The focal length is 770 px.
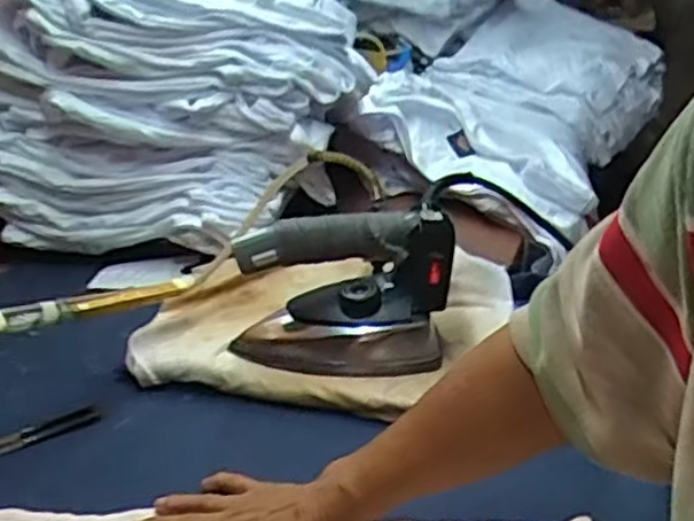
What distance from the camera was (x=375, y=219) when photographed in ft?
2.25

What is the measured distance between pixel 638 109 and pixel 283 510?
1128 mm

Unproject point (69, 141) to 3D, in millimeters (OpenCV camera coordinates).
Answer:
(-335, -143, 929)

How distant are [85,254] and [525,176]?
1.827 feet

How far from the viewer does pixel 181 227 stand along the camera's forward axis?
35.43 inches

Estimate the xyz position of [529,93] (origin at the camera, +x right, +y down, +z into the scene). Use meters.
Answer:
(0.311, -0.284, 1.323)

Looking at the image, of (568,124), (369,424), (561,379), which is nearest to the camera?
(561,379)

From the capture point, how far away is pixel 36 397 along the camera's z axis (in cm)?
71.8

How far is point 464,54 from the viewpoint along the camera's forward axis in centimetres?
139.3

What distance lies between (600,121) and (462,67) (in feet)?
0.84

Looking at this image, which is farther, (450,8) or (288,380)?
(450,8)

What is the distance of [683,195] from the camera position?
0.29m

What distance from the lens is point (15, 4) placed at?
3.131 feet

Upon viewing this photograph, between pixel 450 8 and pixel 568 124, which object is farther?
pixel 450 8

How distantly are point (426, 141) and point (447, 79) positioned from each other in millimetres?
382

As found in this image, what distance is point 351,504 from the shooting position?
513 mm

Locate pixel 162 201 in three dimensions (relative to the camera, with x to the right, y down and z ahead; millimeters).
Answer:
(-221, -70, 917)

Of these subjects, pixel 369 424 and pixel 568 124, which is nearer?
pixel 369 424

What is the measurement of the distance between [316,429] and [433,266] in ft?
0.58

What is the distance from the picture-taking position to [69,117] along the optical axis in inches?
35.92

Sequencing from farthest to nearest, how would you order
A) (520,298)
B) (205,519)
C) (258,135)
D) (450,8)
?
(450,8), (258,135), (520,298), (205,519)

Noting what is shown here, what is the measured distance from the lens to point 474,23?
5.090ft

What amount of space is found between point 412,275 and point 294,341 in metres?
0.12
